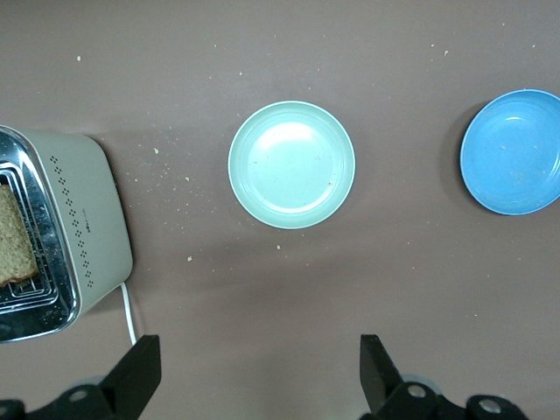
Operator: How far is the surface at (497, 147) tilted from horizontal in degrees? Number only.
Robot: 1
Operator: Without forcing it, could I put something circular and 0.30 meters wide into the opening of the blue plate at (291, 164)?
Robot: No.
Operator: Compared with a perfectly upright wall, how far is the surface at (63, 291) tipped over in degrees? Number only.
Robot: 74
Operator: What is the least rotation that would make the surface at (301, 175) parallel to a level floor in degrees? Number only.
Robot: 1
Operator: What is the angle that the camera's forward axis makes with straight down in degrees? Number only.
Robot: 9
